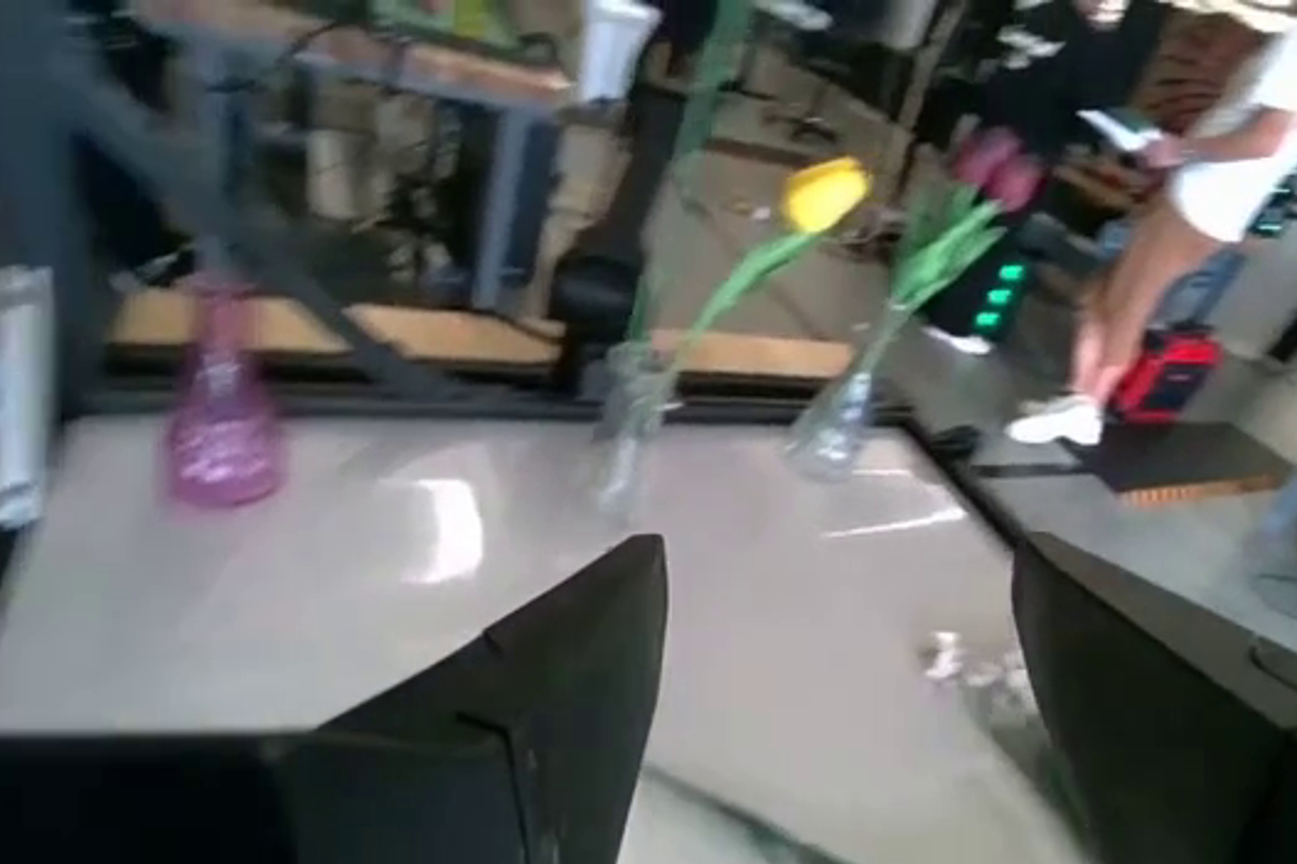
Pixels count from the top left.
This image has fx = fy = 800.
Reading the scene right to left like a line of text, which comes first, the bloom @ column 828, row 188 or the pink vase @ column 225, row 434?
The bloom.
To push the pink vase closer to the bloom, which way in the camera image should the gripper shove it, left or right?
Right.
If this photo were rotated 180 degrees, which would then sit nearer the bottom edge, the pink vase or the bloom?
The bloom.
